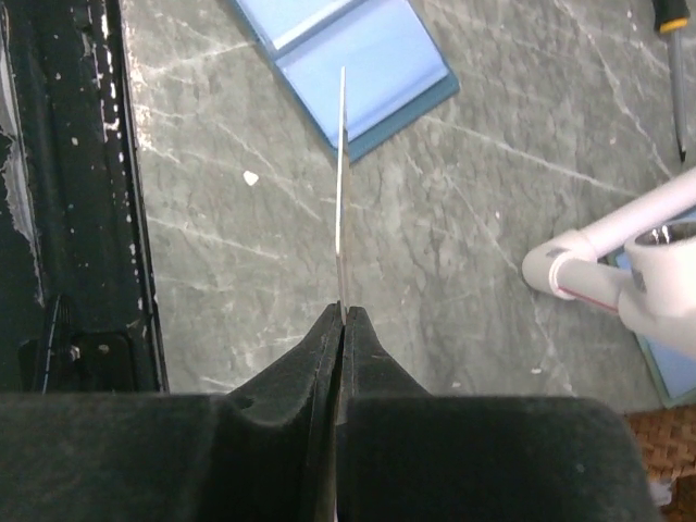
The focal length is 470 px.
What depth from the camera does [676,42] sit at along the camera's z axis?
0.35 m

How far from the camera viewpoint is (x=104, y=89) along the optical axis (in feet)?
1.02

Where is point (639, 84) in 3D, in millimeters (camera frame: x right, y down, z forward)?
(224, -135, 351)

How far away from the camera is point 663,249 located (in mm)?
189

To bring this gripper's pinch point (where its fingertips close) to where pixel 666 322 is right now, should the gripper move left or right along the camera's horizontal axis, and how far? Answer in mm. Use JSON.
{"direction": "right", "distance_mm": 141}

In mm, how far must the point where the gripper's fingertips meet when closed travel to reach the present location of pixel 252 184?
204

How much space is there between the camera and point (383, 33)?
315mm

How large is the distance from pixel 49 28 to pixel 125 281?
0.17 metres

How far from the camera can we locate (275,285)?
0.34 meters

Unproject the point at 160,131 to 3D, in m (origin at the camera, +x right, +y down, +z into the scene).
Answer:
(-0.125, -0.087, 0.318)

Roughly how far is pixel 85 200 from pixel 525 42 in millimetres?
327

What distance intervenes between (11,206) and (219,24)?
7.06 inches

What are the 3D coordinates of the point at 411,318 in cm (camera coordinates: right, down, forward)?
(4.8, 4.3, 35.4)

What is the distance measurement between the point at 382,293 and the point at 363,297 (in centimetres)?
1.4

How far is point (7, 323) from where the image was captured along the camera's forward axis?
0.32 metres

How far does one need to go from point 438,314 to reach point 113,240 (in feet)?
0.77

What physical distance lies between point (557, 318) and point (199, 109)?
0.31m

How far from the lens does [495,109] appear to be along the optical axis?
1.119 ft

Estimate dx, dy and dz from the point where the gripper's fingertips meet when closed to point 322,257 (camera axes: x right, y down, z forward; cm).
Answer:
(-1.7, -2.1, 19.1)

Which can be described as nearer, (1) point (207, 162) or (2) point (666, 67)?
(1) point (207, 162)

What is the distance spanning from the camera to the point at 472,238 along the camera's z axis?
0.35 meters

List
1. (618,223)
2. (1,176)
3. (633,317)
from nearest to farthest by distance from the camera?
(633,317)
(1,176)
(618,223)

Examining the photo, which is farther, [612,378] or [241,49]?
[612,378]

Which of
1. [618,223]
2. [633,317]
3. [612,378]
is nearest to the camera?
[633,317]

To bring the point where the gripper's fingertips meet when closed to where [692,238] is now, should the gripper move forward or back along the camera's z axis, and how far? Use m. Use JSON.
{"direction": "forward", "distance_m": 0.037}

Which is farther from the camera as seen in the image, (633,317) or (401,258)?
(401,258)

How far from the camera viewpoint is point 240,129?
0.32 meters
